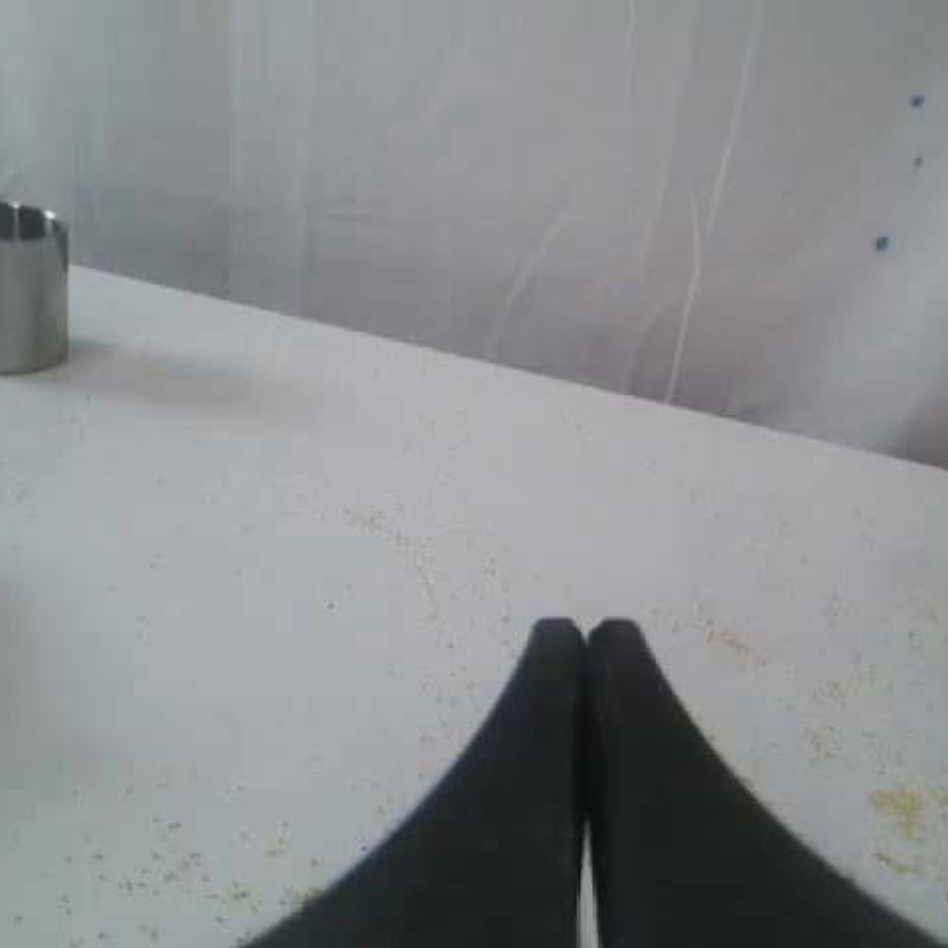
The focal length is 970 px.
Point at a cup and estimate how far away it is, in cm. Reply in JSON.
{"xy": [4, 247], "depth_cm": 54.3}
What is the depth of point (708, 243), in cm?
73.3
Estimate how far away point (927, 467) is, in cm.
75.6
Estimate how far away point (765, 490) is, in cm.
65.2
